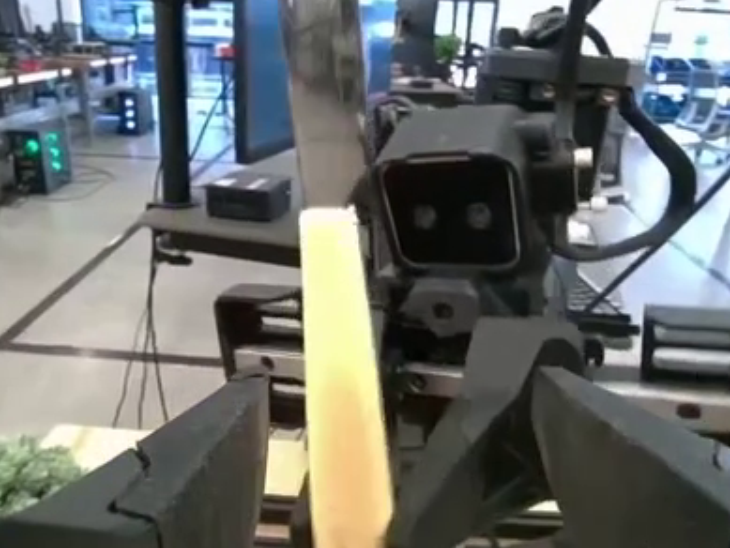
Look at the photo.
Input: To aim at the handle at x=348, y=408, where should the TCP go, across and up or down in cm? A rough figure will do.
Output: 1 to the left / 1 down
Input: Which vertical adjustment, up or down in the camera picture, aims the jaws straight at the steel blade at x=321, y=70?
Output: up
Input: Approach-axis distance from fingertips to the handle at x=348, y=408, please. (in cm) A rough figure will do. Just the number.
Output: 1
